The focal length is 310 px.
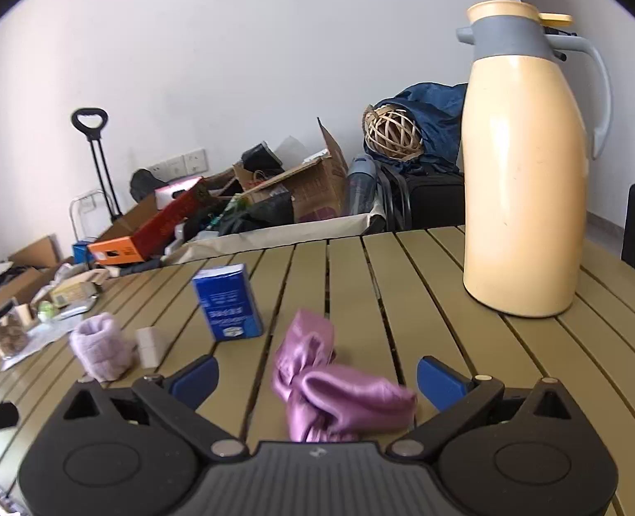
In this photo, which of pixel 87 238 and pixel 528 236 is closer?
pixel 528 236

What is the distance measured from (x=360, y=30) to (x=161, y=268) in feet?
3.269

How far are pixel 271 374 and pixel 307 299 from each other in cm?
13.0

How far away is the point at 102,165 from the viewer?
0.854 metres

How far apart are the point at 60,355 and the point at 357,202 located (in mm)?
638

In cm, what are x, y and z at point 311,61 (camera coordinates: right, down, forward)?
(-2.3, -69.2, 91.3)

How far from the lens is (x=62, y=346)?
0.349 meters

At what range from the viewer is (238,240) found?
0.610 m

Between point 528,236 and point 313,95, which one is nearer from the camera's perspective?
point 528,236

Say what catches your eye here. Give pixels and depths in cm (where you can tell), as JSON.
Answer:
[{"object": "lilac band", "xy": [99, 346]}, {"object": "white block", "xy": [149, 346], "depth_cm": 28.1}, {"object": "tall cream thermos jug", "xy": [524, 165], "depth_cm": 20.7}, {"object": "blue carton", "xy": [229, 303], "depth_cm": 29.0}, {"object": "pink cloth", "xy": [339, 394], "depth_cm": 16.2}]

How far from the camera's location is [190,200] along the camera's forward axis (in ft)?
2.616

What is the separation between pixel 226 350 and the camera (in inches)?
11.47

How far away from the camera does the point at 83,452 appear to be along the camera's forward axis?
40mm

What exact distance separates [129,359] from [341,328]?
0.235 metres

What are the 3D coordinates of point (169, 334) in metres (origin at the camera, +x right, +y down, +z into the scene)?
(-0.184, 0.092, 0.339)

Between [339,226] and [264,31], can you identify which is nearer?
[339,226]

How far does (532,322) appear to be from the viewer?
0.241m

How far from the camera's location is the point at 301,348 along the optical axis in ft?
0.660
